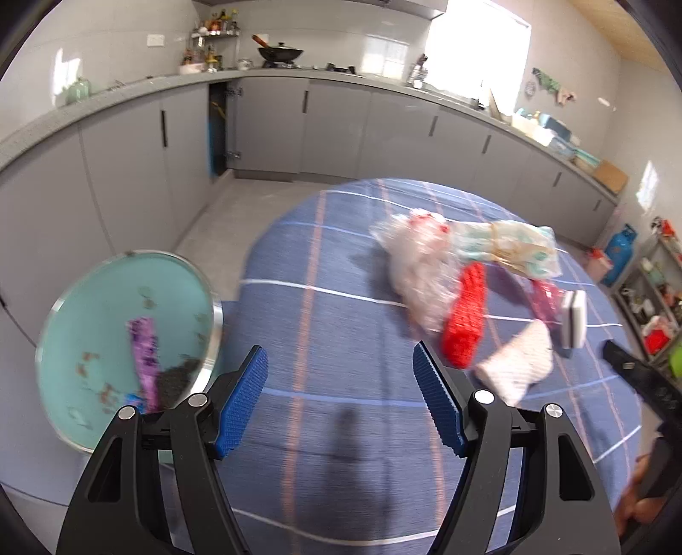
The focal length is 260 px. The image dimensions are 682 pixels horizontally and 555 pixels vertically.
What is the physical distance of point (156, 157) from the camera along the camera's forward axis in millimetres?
709

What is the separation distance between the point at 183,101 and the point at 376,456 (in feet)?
3.965

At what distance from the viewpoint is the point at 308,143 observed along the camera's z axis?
1524 mm

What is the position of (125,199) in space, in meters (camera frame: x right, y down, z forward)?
(-0.666, -0.254, 0.597)

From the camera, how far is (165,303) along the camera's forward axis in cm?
28.2

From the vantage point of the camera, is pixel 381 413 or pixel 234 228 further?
pixel 234 228

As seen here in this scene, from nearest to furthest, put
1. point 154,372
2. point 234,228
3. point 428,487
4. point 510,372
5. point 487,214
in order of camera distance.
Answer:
point 428,487, point 510,372, point 154,372, point 487,214, point 234,228

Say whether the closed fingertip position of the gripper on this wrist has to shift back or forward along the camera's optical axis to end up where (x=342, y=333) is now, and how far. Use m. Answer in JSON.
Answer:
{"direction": "forward", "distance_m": 0.061}

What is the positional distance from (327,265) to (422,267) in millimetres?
86

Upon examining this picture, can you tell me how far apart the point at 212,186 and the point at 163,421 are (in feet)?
5.049

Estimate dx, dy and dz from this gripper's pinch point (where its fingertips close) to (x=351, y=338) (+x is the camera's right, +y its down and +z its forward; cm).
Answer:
(1.1, 0.7, 5.9)

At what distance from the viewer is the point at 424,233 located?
0.207m

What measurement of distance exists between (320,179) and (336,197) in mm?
1499

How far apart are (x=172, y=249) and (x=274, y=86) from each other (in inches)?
43.63

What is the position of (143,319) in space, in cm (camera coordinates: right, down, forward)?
(-25.2, 5.1, 27.1)

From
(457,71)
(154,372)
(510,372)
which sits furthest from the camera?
(457,71)

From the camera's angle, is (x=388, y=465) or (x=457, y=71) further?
(x=457, y=71)

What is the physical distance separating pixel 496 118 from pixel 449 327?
7.055 ft

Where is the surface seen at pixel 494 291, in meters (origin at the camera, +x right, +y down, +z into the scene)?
(0.183, 0.013, 0.268)

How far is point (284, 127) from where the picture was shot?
143.9 cm

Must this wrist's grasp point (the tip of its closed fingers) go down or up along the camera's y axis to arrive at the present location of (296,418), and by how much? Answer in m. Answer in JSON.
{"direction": "down", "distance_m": 0.046}

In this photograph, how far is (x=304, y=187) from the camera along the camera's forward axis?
5.554 feet

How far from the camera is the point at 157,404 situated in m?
0.254

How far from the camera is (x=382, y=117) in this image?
1389 millimetres

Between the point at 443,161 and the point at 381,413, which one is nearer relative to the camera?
the point at 381,413

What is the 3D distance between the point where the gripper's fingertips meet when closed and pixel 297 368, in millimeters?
47

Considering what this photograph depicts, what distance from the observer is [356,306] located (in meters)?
0.214
